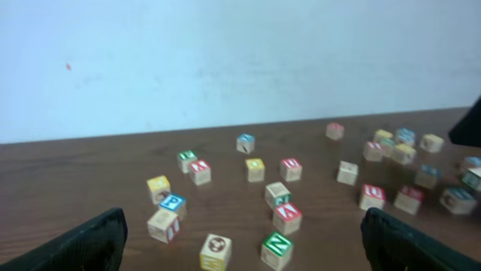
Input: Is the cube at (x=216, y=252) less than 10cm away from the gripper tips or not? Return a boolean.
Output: False
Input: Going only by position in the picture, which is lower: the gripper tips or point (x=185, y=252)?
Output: Point (x=185, y=252)
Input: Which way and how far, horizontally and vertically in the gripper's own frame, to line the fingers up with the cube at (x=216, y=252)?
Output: 3.1cm left, 18.0cm down
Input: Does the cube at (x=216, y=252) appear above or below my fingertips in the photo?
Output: Below
